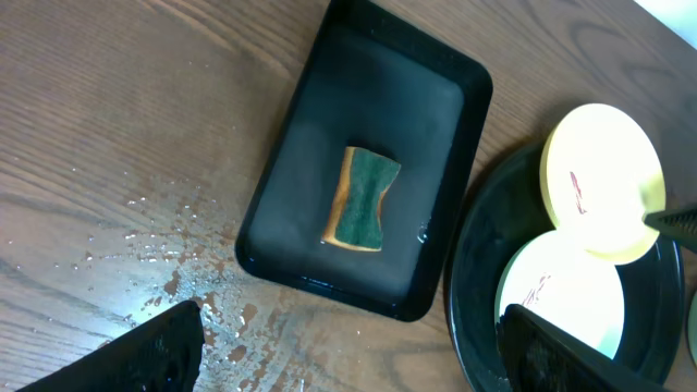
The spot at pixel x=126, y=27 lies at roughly 12 inches from the camera.
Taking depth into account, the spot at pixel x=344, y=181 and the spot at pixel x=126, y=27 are 9 inches apart.
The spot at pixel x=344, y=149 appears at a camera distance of 14 inches.
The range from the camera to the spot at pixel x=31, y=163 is 11 inches.
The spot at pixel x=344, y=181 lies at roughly 13 inches from the camera.
